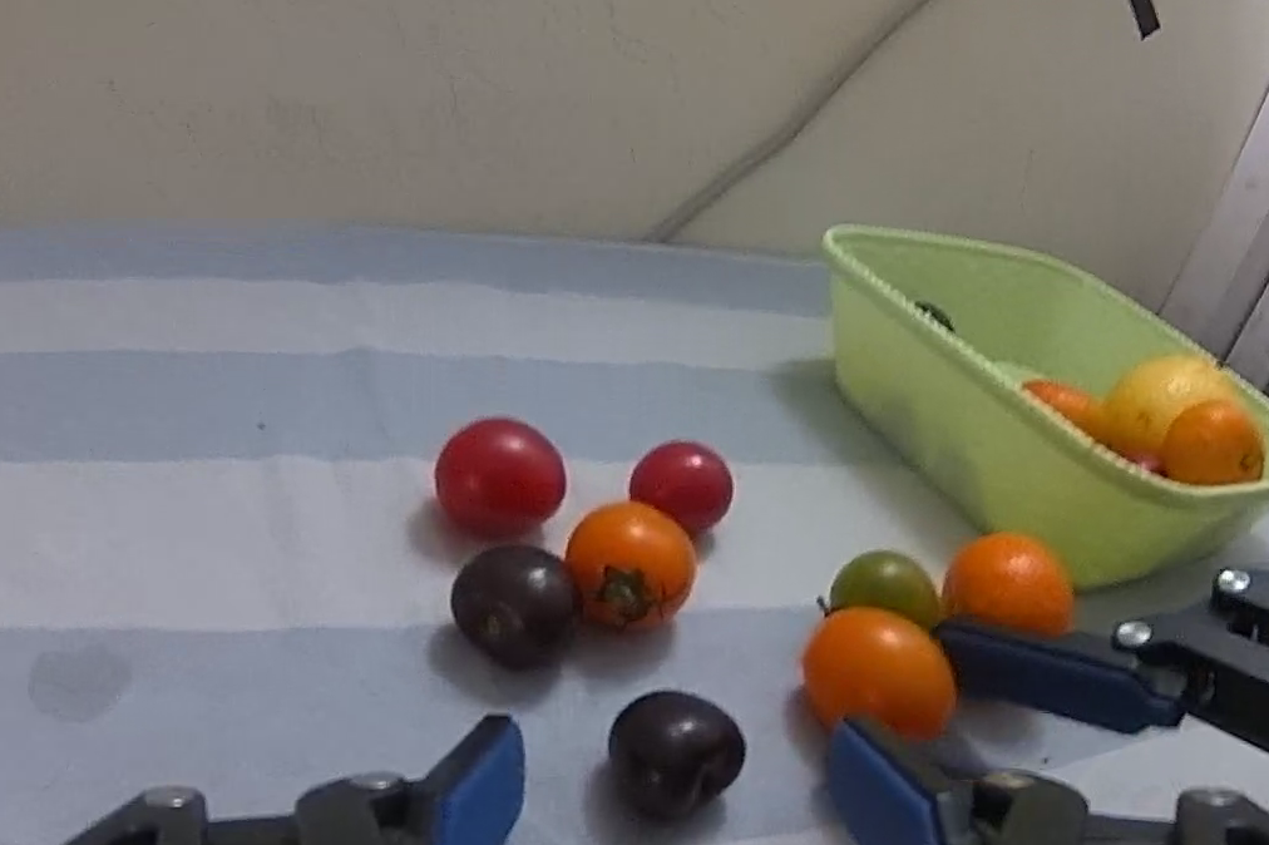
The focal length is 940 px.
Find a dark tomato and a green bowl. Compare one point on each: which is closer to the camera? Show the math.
Dark tomato: at (672, 752), depth ≈ 16.1 cm
Green bowl: at (931, 406), depth ≈ 28.7 cm
Depths: 16.1 < 28.7
Closer: dark tomato
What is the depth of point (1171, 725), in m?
0.17
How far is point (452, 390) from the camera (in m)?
0.27
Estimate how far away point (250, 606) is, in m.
0.18
